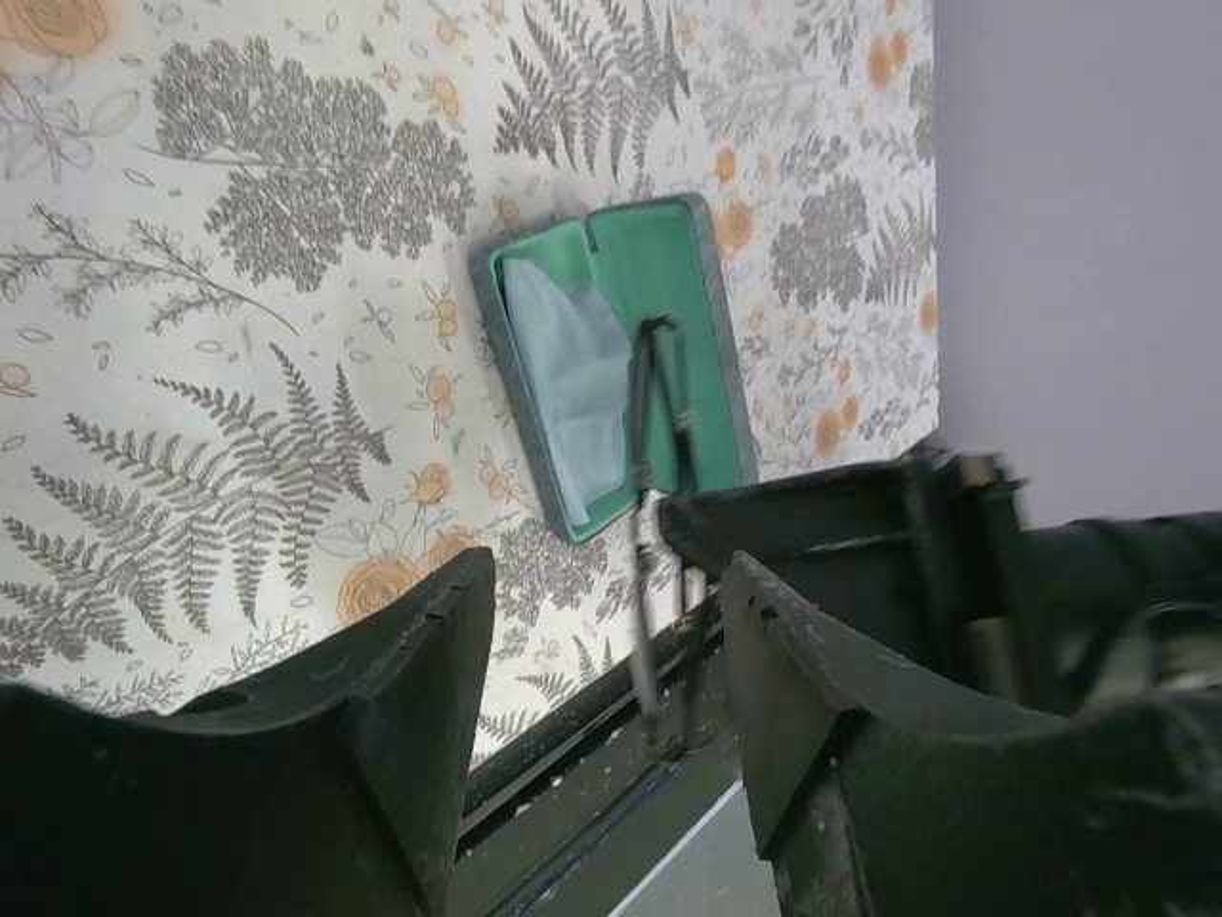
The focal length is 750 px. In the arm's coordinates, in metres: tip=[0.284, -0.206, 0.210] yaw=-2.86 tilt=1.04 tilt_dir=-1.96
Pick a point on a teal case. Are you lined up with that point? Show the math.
Teal case: pixel (669, 287)
Where the gripper would land if lowered straight down: (236, 467)
Error right in the picture ≈ 0.181 m
Error up in the picture ≈ 0.080 m
Picture right, in the arm's axes = (cos(yaw), sin(yaw)) = (cos(-2.86), sin(-2.86)) = (-0.961, -0.278)
Picture up, in the arm's axes = (-sin(yaw), cos(yaw)) = (0.278, -0.961)
Move = error right * picture right + error up * picture up = 0.181 * (-0.961, -0.278) + 0.080 * (0.278, -0.961) = (-0.152, -0.127) m
Target = tip + move = (0.284, -0.206) + (-0.152, -0.127) = (0.132, -0.333) m
Length of the move = sqrt((-0.152)^2 + (-0.127)^2) = 0.198 m
Lined up (within 0.02 m)? 0.198 >= 0.02, so no
